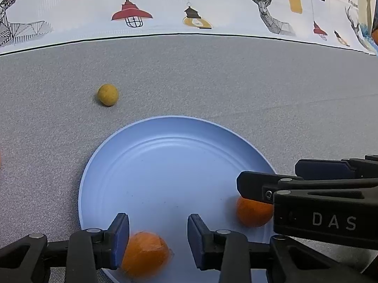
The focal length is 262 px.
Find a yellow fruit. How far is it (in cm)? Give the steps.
Position in the image: (107, 95)
Opposite edges: (100, 103), (116, 87)
Size in pixels = sqrt((116 - 100)^2 + (103 - 87)^2) = 23 px
Actual size: about 2.7 cm
Depth = focal length * actual size / size in pixels = 262 * 2.7 / 23 = 30.8 cm
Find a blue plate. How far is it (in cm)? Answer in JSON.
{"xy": [167, 161], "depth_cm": 27.2}
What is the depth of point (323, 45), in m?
0.633
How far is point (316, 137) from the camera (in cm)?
35.6
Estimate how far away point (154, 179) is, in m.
0.258
